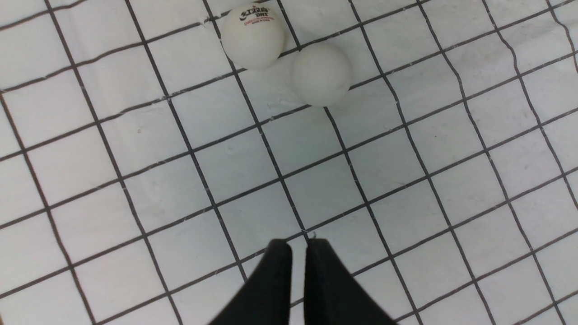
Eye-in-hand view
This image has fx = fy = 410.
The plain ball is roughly 39 millimetres across.
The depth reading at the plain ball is 249 millimetres.
